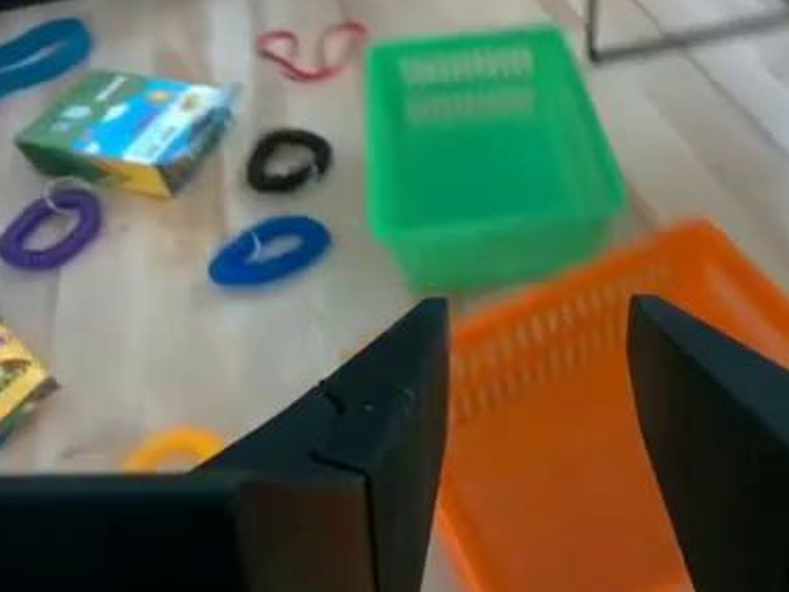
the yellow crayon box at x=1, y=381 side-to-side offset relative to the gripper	0.218 meters left
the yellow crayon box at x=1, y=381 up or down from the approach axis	down
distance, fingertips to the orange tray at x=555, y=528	0.177 meters
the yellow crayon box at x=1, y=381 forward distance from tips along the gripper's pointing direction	0.147 meters
